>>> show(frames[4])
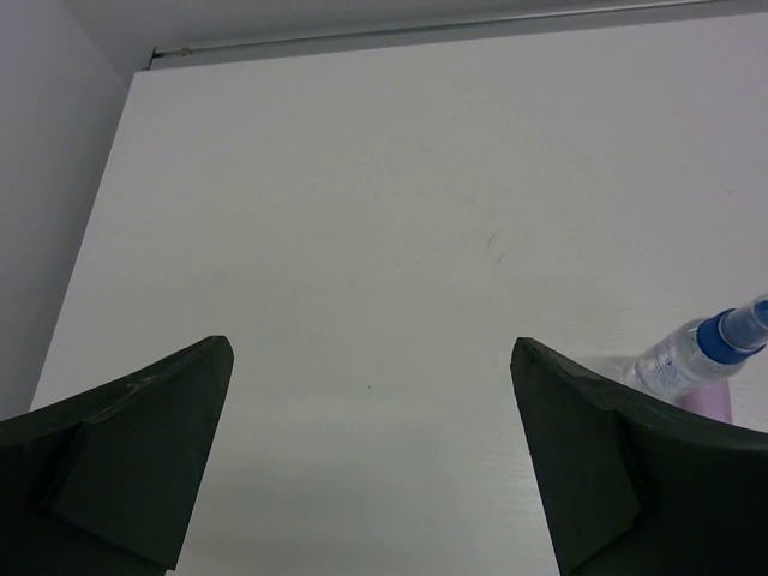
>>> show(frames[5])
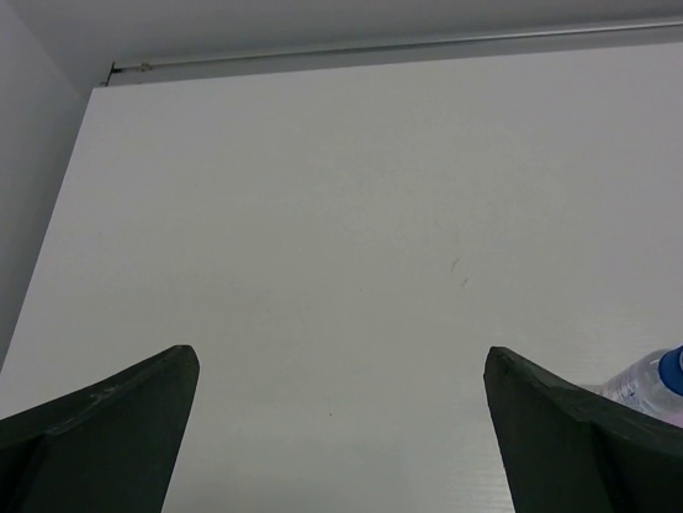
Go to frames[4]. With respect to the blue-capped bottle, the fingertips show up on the left side of the frame.
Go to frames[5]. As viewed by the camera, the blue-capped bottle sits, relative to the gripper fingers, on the right.
